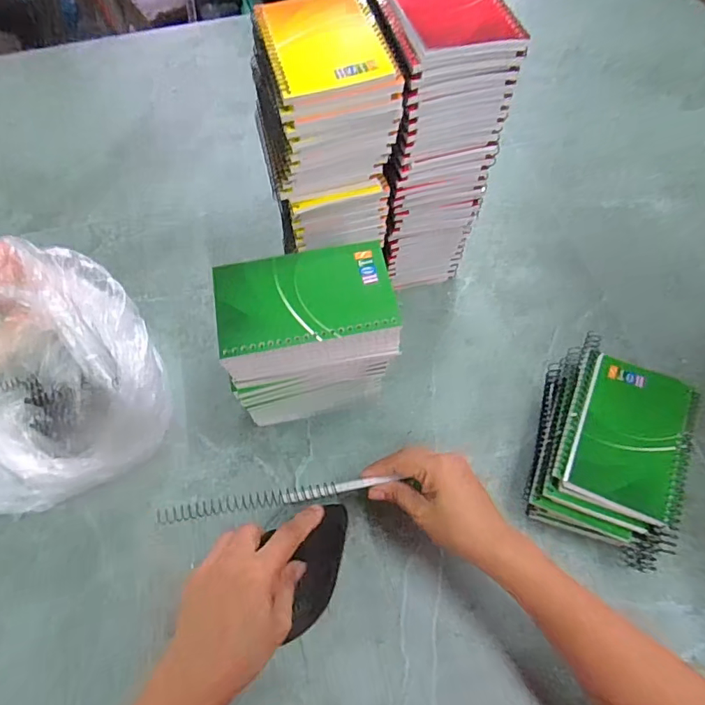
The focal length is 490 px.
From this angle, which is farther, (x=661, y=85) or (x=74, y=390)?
(x=661, y=85)

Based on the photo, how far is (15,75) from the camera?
2.912ft

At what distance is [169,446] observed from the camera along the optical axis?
0.502 meters

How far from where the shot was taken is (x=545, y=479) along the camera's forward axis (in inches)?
16.72

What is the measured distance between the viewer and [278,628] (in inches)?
12.56

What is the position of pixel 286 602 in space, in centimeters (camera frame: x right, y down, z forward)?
(-4.7, 17.6, 34.0)

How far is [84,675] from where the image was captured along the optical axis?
41.0 cm

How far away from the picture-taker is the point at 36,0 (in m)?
1.311

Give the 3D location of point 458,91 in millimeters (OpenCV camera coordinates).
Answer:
(83, -207, 392)

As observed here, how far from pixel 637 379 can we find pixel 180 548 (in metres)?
0.447

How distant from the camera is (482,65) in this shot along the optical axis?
37.8 cm

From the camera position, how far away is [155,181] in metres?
0.716

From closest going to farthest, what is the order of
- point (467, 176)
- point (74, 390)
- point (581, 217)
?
point (467, 176) < point (74, 390) < point (581, 217)

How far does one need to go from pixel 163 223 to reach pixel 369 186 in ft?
1.215

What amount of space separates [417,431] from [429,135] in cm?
28.1

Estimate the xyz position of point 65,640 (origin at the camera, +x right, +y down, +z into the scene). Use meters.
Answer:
(-0.256, 0.256, 0.419)

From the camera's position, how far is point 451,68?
0.372 meters

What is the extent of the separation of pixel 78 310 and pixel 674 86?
93.3 cm

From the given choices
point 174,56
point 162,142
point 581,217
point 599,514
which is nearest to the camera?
point 599,514

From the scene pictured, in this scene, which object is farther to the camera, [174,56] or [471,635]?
[174,56]

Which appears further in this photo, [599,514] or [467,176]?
[467,176]

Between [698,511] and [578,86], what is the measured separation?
664mm

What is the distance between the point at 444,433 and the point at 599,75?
0.689m
